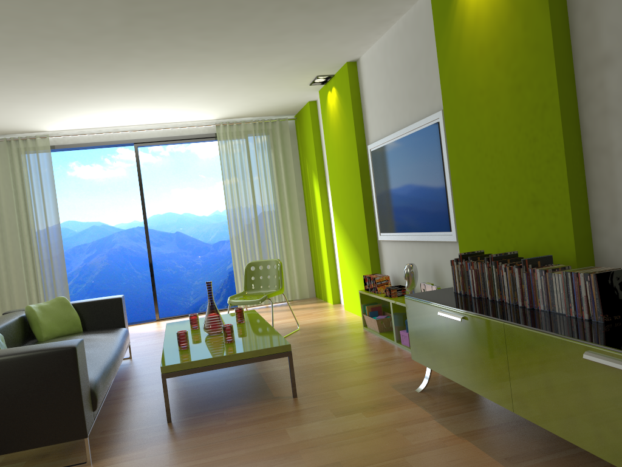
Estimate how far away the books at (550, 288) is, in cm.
245.1
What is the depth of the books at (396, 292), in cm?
467.1
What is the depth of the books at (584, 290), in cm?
226.3
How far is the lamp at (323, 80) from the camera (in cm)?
593.0
